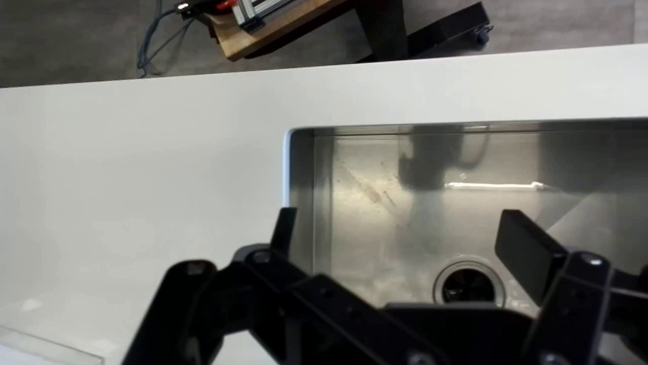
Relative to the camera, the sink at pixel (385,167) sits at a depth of 25.5 inches.
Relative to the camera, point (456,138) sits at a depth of 23.5 inches.
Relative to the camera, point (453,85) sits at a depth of 18.9 inches.
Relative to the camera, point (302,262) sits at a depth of 25.4 inches.
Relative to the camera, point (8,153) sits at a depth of 26.9 inches.
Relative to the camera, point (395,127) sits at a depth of 20.5 inches.
